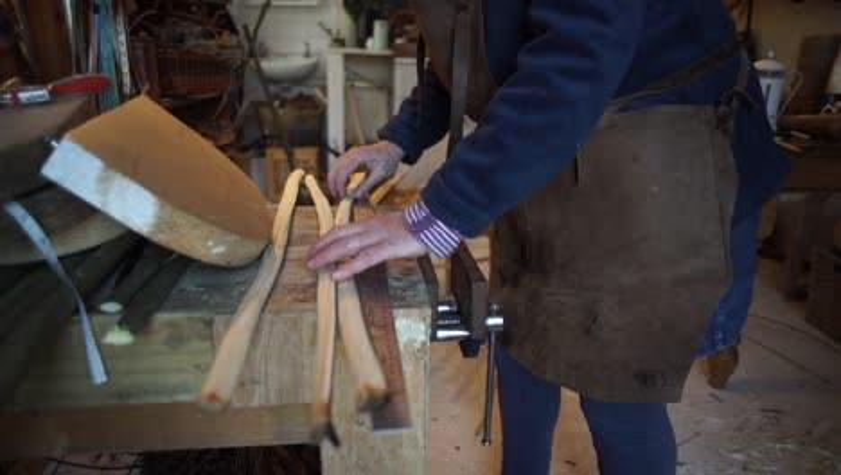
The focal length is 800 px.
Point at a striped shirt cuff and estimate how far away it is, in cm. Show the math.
Position in the image: (430, 231)
Endpoints: (407, 207), (451, 250)
Span in the image = √((451 − 407)² + (250 − 207)²) = 62 px
True span ≈ 9.3 cm
Distance = focal length × true span ÷ span in the image = 800 × 9.3 ÷ 62 = 120.0 cm
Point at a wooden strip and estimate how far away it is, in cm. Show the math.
Position in the image: (324, 330)
Endpoints: (309, 175), (324, 438)
Span in the image = √((324 − 309)² + (438 − 175)²) = 263 px
True span ≈ 31.9 cm
Distance = focal length × true span ÷ span in the image = 800 × 31.9 ÷ 263 = 97.0 cm
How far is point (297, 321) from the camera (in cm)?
106.4
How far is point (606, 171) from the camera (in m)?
1.348
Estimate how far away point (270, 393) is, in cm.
108.0
